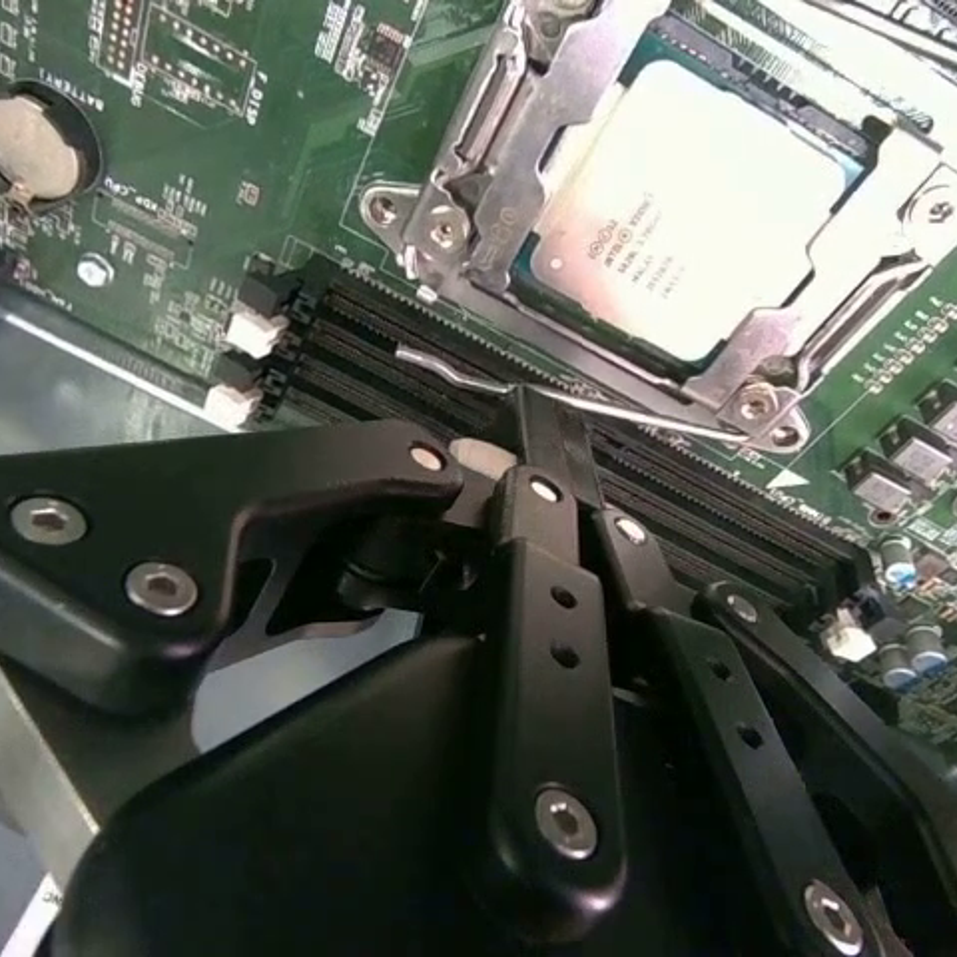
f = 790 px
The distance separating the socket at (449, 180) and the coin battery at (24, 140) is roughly 3.3 inches.
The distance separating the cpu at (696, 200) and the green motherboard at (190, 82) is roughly 3.7 inches.
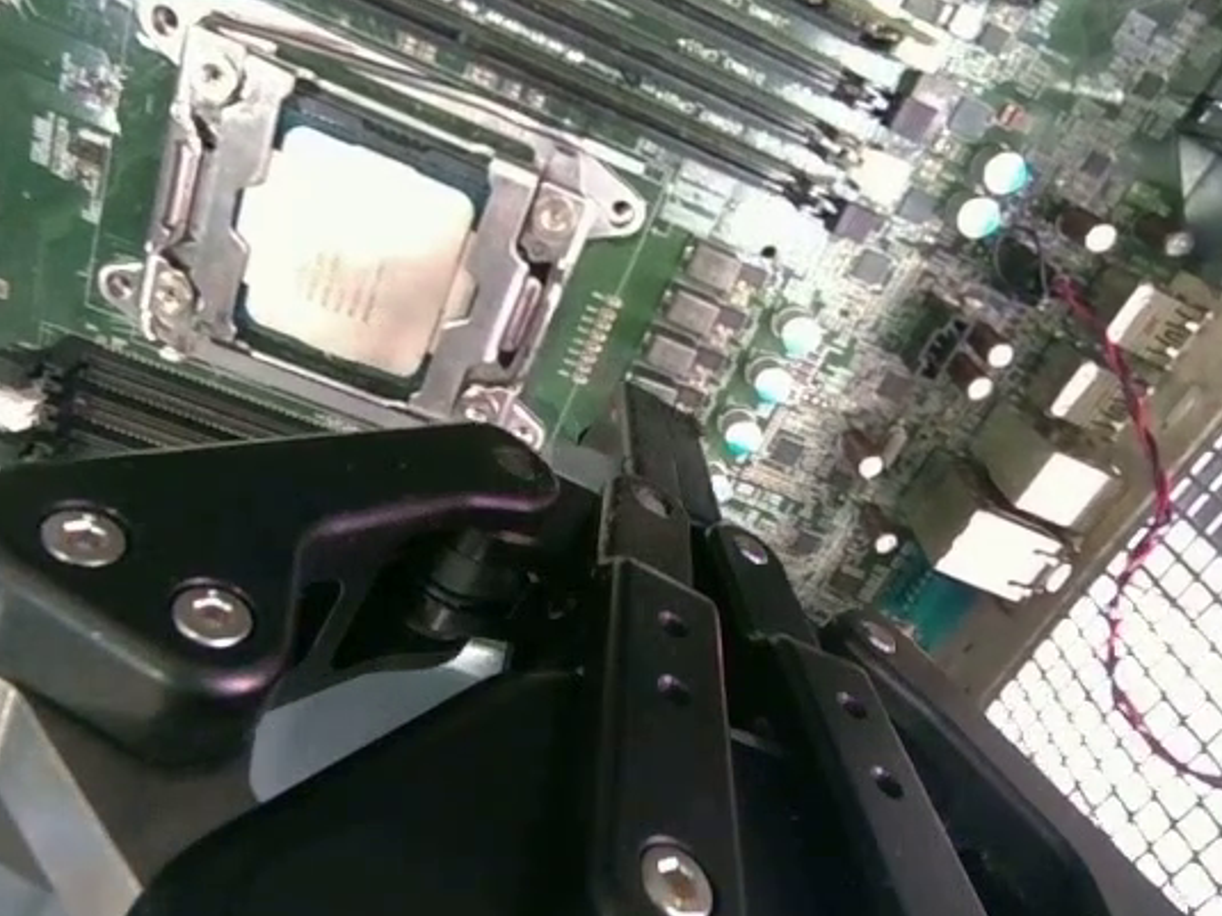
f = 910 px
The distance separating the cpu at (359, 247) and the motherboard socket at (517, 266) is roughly 1.3 inches.
